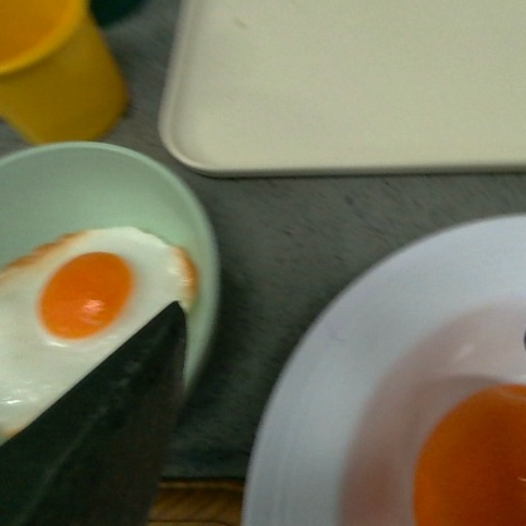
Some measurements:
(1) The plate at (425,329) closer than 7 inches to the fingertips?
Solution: yes
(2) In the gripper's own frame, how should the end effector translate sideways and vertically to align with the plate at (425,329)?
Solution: 1.5 inches to the right; 2.5 inches down
